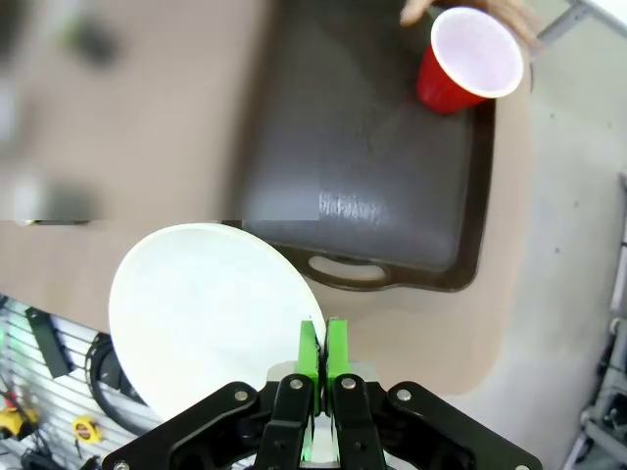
What's the depth of point (116, 78) in this frame? Tell me briefly.
386 millimetres from the camera.

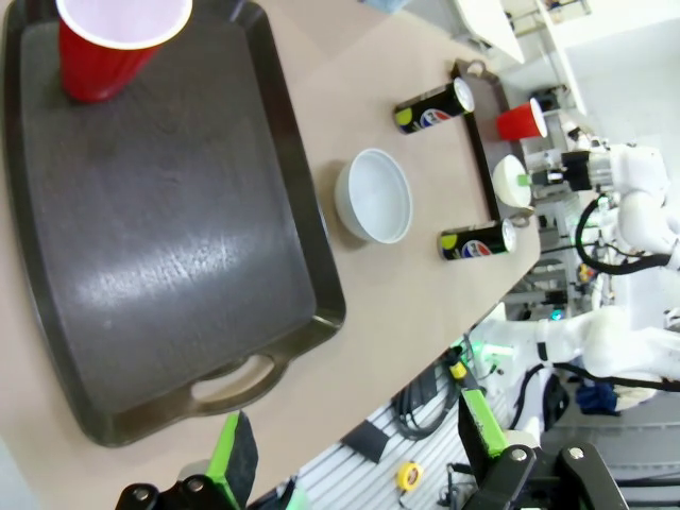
What's the depth of point (128, 376) in this frame? Tell me briefly.
279 millimetres from the camera.

